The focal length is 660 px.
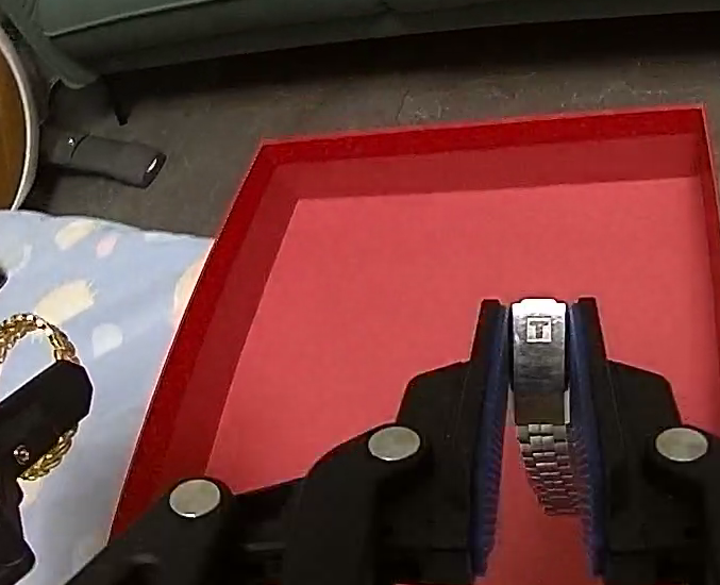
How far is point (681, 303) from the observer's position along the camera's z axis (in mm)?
265

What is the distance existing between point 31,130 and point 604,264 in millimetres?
1221

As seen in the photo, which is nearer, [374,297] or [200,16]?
[374,297]

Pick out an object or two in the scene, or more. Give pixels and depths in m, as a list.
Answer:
- silver watch [542,394]: 0.108 m

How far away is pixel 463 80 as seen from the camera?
40.25 inches

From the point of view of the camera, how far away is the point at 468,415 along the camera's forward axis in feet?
0.285

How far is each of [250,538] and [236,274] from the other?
0.904 ft

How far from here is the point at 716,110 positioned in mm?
783

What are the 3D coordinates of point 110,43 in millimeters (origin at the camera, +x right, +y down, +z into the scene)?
(-459, -398, 1033)

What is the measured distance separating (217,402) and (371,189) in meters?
0.147

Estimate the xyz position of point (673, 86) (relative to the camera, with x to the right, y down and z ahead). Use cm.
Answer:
(45.2, -29.3, 83.6)

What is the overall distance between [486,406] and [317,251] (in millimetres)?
283

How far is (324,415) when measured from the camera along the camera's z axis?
309mm

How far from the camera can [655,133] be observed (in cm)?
28.2

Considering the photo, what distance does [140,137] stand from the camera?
1316mm

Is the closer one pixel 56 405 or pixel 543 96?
pixel 56 405

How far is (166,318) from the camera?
15.19 inches

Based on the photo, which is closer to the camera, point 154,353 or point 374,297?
point 374,297
